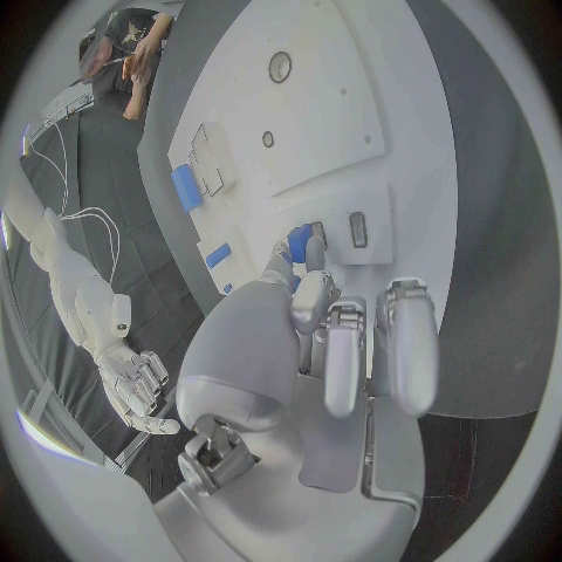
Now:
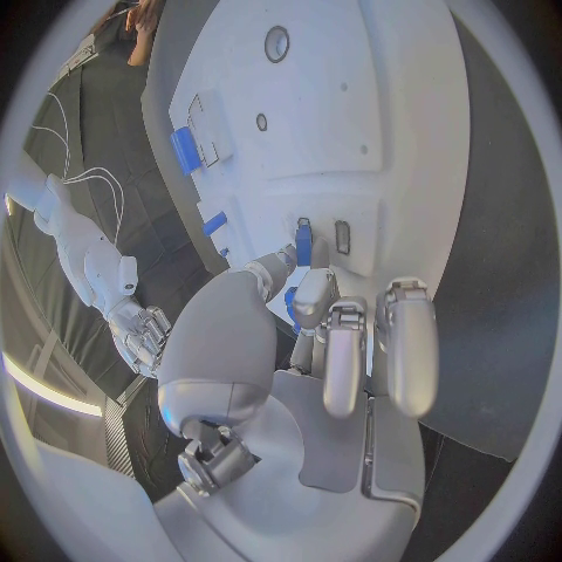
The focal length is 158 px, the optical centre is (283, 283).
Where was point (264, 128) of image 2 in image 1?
[270, 144]
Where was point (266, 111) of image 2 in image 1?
[272, 128]
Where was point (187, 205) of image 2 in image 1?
[186, 251]
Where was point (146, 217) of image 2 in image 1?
[143, 269]
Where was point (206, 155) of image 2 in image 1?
[209, 184]
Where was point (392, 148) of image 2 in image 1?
[390, 134]
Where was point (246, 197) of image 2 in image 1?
[251, 222]
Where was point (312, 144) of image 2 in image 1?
[319, 147]
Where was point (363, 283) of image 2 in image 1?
[382, 277]
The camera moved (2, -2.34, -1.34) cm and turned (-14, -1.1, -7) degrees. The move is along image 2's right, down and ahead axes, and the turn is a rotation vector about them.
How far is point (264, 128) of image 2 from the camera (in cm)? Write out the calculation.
In image 1: (270, 144)
Lens distortion: too large to triangulate
Estimated depth ≈ 10.5 cm
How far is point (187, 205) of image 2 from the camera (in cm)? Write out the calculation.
In image 1: (186, 251)
Lens distortion: too large to triangulate
Estimated depth ≈ 39.2 cm
